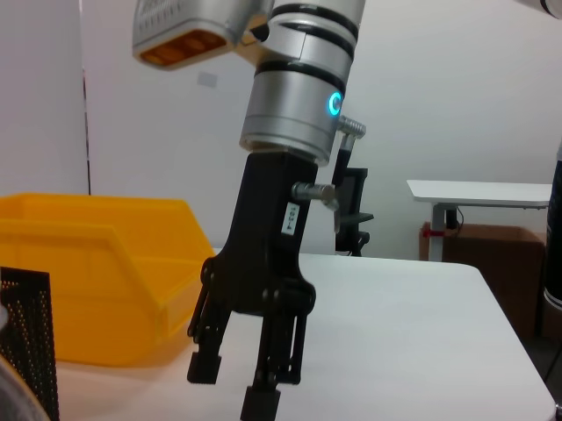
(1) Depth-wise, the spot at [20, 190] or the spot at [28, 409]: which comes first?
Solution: The spot at [28, 409] sits closer.
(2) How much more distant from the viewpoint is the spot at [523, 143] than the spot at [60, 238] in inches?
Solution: The spot at [523, 143] is 86.6 in farther back.
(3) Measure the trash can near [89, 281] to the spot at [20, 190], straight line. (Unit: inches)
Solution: Somewhere around 14.1 in.
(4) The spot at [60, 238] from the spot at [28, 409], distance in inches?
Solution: About 12.7 in apart.
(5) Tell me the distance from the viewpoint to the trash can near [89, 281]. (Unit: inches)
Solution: 16.4 in, roughly.
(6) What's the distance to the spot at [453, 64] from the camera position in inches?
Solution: 102.5 in from the camera.
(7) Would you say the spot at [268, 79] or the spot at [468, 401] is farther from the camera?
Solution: I think the spot at [468, 401].
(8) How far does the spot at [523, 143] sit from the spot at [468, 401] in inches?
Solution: Approximately 98.7 in.
